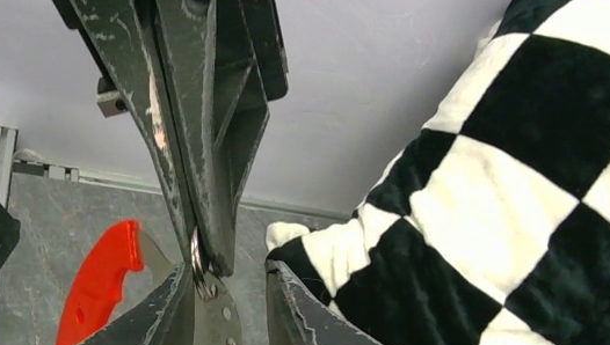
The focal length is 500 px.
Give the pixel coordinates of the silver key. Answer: I can't spot any silver key.
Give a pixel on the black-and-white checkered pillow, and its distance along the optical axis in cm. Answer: (535, 167), 58.5 centimeters
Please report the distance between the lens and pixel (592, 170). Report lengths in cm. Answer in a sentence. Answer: In this image, the depth of pixel (592, 170) is roughly 57.1 centimeters.
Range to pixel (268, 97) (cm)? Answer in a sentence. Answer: Seen from the camera, pixel (268, 97) lies at a depth of 20.4 centimeters.
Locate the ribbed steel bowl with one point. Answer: This photo doesn't show any ribbed steel bowl.
